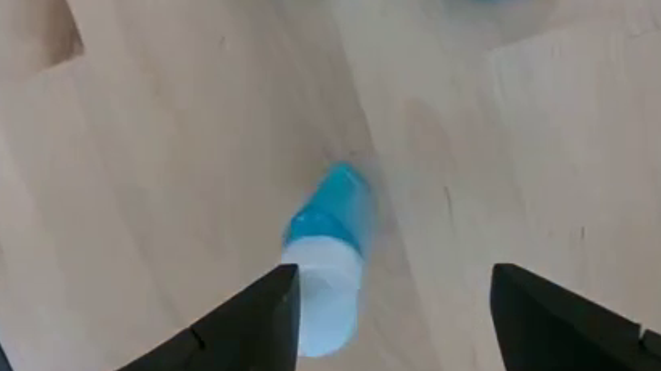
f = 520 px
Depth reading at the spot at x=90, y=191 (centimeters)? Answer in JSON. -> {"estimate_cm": 21.7}
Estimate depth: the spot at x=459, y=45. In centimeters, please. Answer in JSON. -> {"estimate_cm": 18.9}
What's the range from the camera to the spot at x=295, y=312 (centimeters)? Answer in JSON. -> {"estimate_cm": 9.4}
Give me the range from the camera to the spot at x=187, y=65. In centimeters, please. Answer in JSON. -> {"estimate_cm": 20.1}
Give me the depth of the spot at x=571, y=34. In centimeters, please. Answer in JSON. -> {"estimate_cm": 18.4}
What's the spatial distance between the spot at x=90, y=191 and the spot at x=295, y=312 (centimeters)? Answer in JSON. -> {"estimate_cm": 15.5}
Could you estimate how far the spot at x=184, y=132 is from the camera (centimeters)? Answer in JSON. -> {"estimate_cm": 20.7}
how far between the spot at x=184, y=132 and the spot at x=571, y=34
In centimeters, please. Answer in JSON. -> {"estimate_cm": 15.0}
